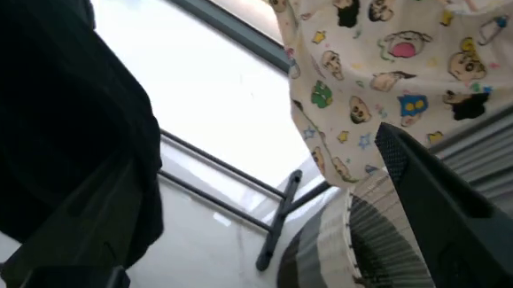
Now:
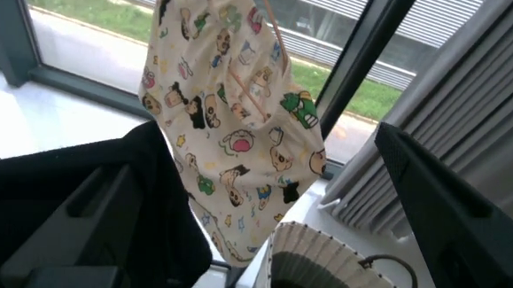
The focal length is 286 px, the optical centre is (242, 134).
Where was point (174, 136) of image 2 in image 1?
[310, 31]
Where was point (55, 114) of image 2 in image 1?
[145, 10]
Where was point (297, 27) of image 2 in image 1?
out of view
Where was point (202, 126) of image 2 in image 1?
[350, 24]
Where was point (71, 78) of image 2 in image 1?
out of view
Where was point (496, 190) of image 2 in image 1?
out of view
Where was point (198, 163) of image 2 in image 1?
[342, 62]
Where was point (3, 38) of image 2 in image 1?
out of view
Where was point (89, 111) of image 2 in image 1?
[176, 14]
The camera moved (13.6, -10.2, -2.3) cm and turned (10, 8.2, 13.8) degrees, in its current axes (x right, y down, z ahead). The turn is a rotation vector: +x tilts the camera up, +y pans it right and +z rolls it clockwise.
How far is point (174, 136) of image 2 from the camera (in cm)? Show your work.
In image 1: (310, 31)
Lens distortion: small
Without the rotation = (310, 31) rotated by (-10, -8.2, -13.8) degrees = (247, 78)
Disparity in x = 247 − 174 = 73 px
Pixels from centre = 247 − 242 = 5 px
Depth = (focal length × move right − pixels from centre × move ahead) / disparity = (286 × 13.6 − 5 × (-2.3)) / 73 = (3889.6 − (-11.5)) / 73 = 3901.1 / 73 = 53.4 cm
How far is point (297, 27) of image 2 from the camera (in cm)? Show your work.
In image 1: out of view, so can't triangulate
Depth by eye ≈ 102.2 cm
